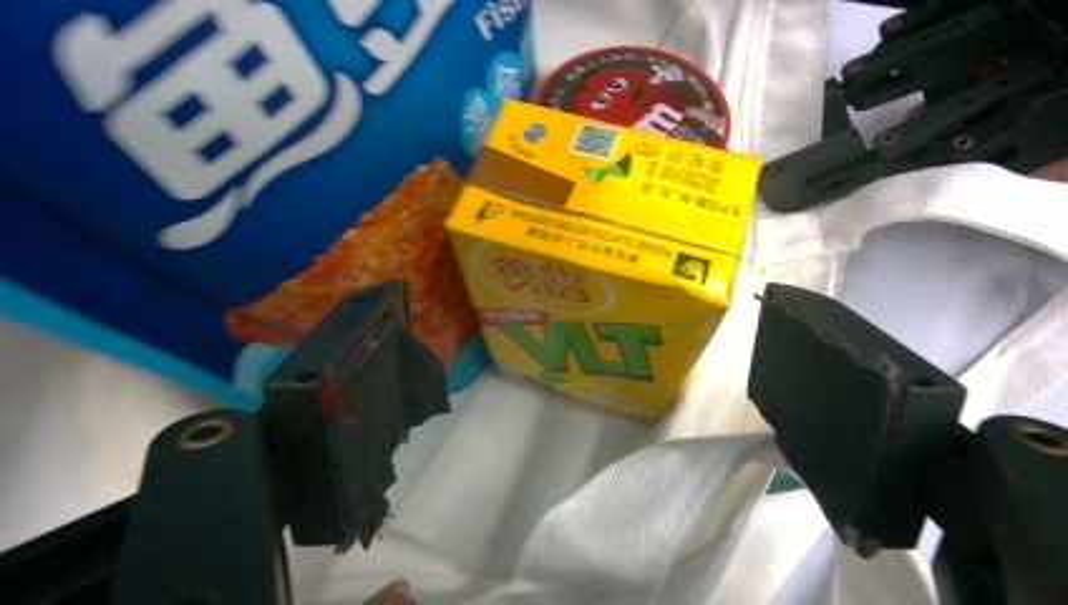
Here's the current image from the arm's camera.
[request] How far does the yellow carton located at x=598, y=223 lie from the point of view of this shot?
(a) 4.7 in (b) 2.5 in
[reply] a
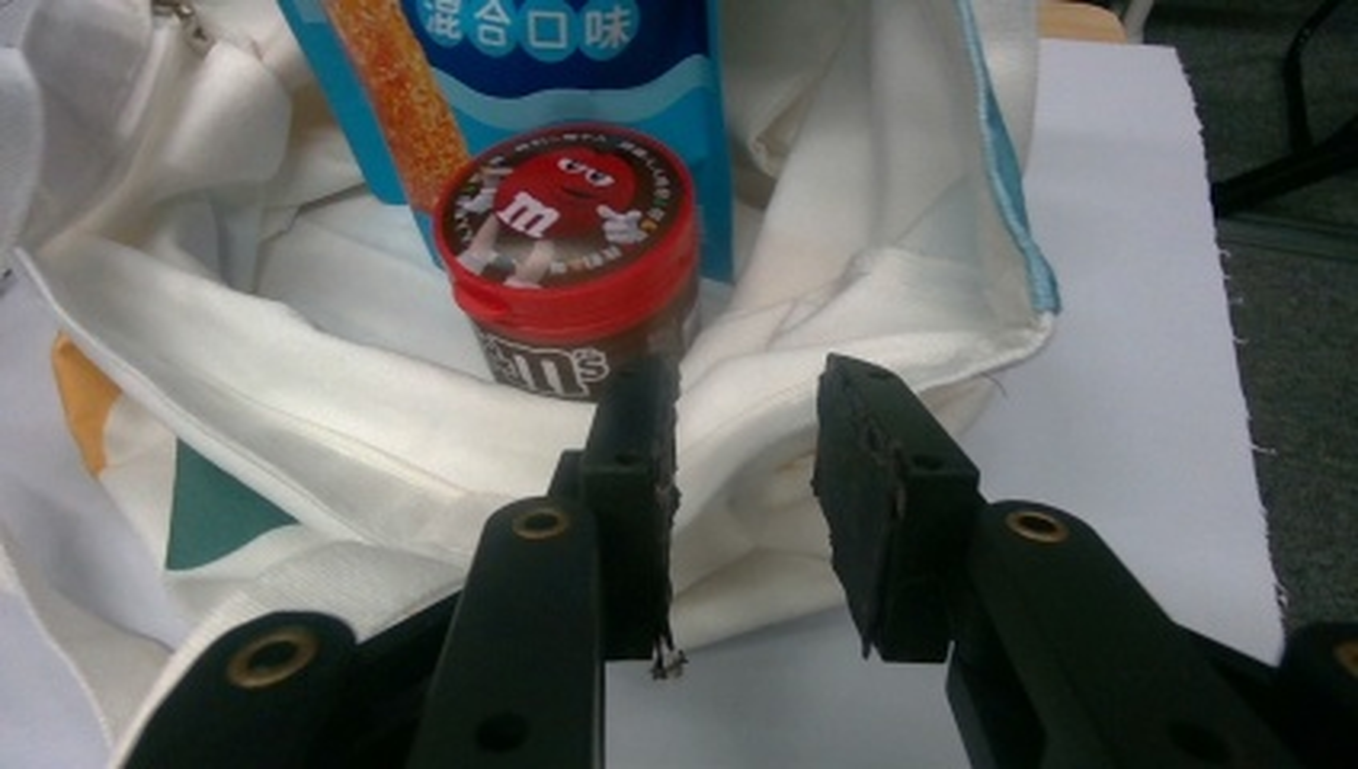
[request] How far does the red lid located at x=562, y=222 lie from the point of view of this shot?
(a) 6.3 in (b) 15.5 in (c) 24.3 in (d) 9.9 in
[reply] a
